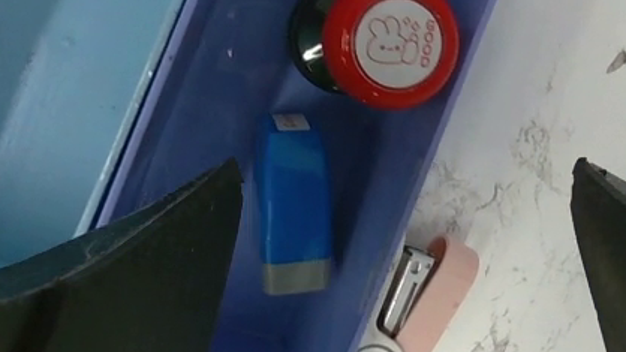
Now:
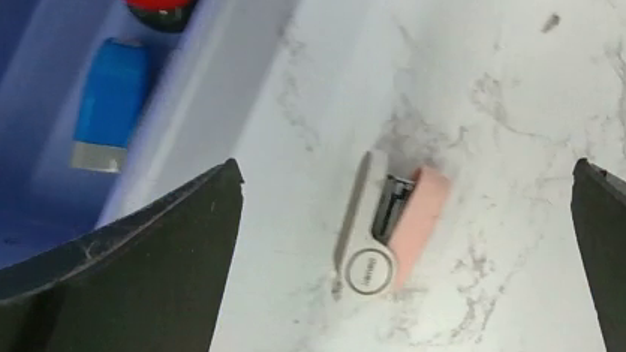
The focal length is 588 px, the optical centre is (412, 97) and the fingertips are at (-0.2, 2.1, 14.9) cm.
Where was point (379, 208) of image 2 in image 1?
[389, 293]
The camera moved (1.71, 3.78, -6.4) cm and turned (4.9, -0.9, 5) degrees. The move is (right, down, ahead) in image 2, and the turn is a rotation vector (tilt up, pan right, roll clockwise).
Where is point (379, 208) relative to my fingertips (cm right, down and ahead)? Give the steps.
Same point in image 1: (389, 293)
Lens distortion: small
With the camera's turn undone = (389, 293) rotated by (-4.9, 0.9, -5) degrees = (418, 351)
Shift in y = 351 − 208 = 143 px
Pixels from centre = 351 − 97 = 254 px
Depth = (focal length × move down − pixels from centre × move ahead) ÷ shift = (588 × 3.78 − 254 × (-6.4)) ÷ 143 = (2222.64 − (-1625.6)) ÷ 143 = 3848.24 ÷ 143 = 26.9 cm
Right of the camera = (x − centre x) × depth ÷ focal length = (379 − 412) × 26.9 ÷ 588 = -1.5 cm
Down from the camera = (y − centre y) × depth ÷ focal length = (208 − 97) × 26.9 ÷ 588 = 5.1 cm
Offset = (right, down, depth) − fingertips = (-1.5, 5.1, 26.9) − (-0.2, 2.1, 14.9) = (-1.3, 3.0, 12.0) cm
Between the fingers? no
